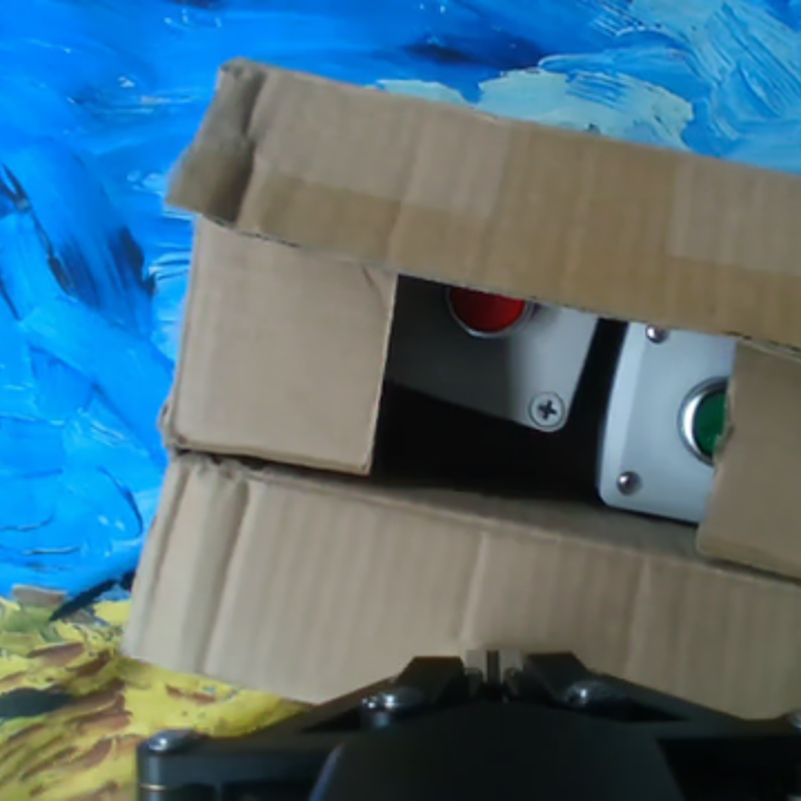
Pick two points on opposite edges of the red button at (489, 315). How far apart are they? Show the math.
True span ≈ 2.3 cm
Opposite edges: (449, 307), (519, 321)
Apparent span = √((519 - 449)² + (321 - 307)²) = 71 px
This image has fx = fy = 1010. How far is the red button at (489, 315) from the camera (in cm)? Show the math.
Distance from the camera = focal length · true span / apparent span = 1010 · 2.3 / 71 = 32.7 cm
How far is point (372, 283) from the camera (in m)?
0.274
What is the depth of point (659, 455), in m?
0.334
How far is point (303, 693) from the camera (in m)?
0.273
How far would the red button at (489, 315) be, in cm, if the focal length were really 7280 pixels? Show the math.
Distance from the camera = focal length · true span / apparent span = 7280 · 2.3 / 71 = 235.8 cm
